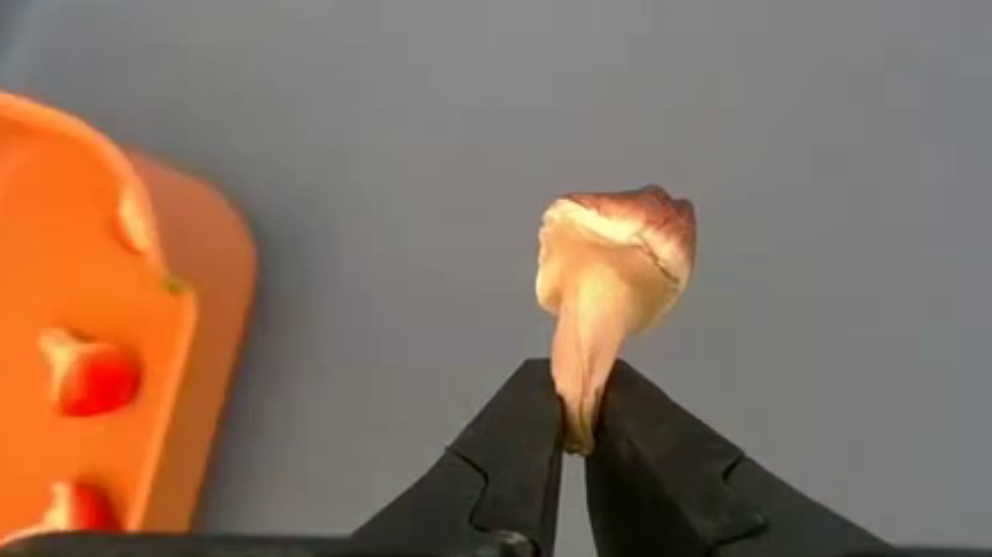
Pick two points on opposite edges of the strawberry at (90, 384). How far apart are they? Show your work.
Physical span ≈ 2.4 cm
Edges: (90, 342), (90, 413)
Apparent span = 413 - 342 = 71 px
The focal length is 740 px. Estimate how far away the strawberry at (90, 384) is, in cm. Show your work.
Depth = focal length × physical span / apparent span = 740 × 2.4 / 71 = 25.0 cm
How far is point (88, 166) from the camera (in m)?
0.26
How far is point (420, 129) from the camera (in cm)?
23.6
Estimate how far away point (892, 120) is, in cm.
20.6
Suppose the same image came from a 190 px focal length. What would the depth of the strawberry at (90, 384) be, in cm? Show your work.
Depth = focal length × physical span / apparent span = 190 × 2.4 / 71 = 6.4 cm
